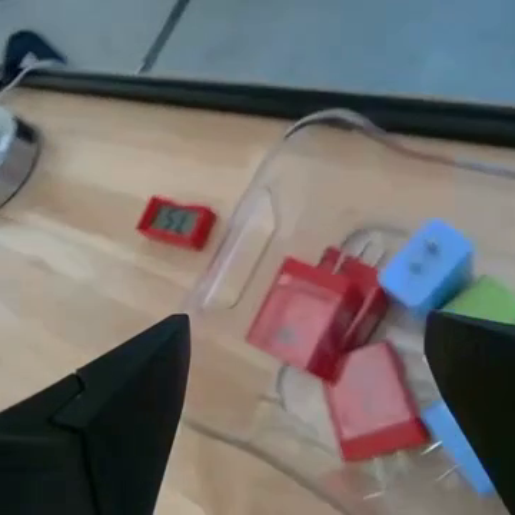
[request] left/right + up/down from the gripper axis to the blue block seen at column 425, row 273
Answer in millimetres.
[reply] Go 68 millimetres right and 37 millimetres down.
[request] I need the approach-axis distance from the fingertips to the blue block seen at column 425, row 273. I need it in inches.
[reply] Approximately 4.8 inches.
